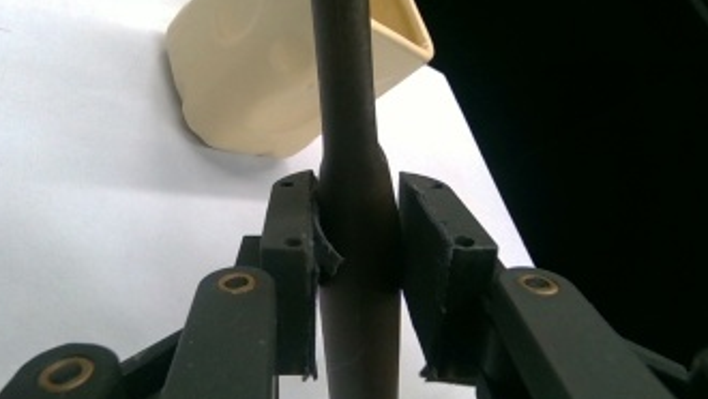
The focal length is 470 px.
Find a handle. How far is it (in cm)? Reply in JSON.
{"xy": [355, 207], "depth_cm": 9.4}
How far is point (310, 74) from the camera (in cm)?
19.8
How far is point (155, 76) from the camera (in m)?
0.243
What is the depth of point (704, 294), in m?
0.936
